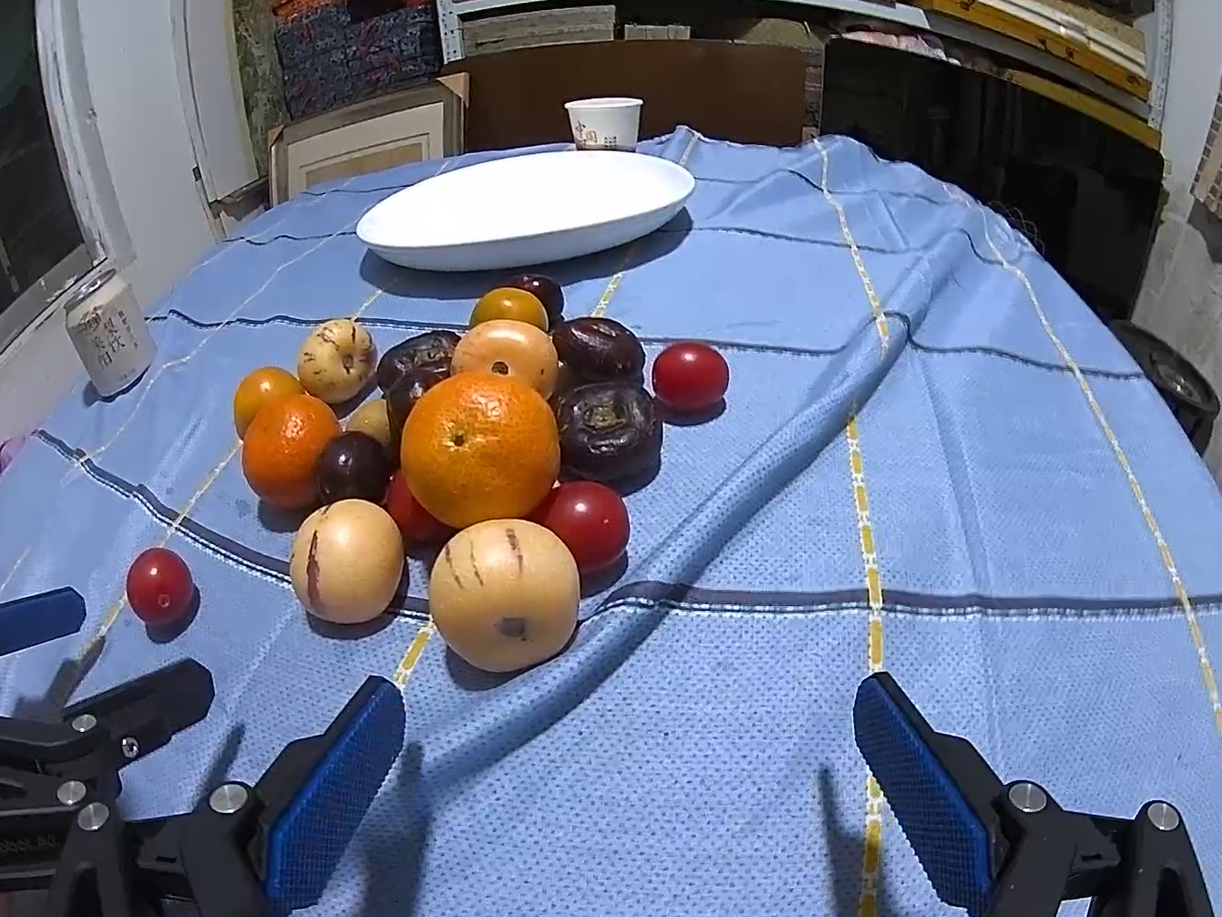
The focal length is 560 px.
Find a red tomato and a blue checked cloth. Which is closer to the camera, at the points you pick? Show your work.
Red tomato: pixel (691, 376), depth ≈ 21.9 cm
Blue checked cloth: pixel (625, 860), depth ≈ 12.1 cm
Comparison: 12.1 < 21.9
Closer to the camera: blue checked cloth
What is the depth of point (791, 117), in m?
1.036
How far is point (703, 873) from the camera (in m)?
0.117
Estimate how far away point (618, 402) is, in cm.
20.3
